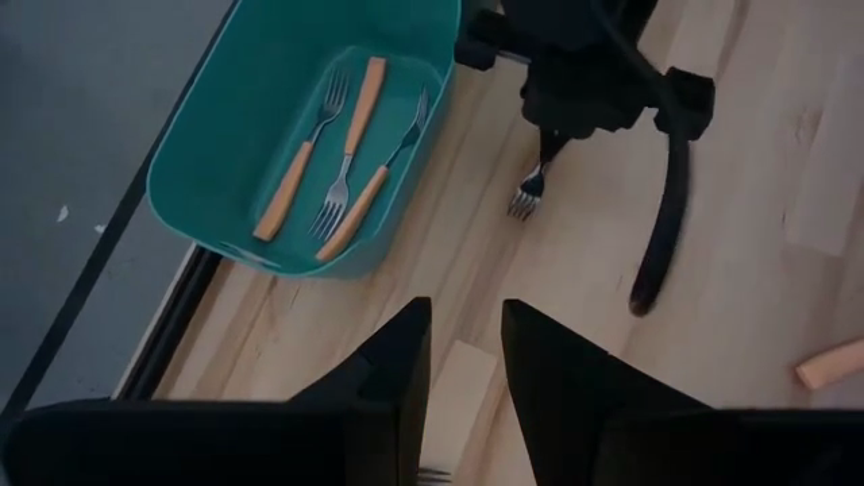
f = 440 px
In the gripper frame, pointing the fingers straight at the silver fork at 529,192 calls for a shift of 7.7 cm to the right and 3.5 cm down.
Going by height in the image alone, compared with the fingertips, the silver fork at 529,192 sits higher.
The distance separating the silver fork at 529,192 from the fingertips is 31.5 cm.
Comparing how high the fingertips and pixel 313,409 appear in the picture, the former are higher.
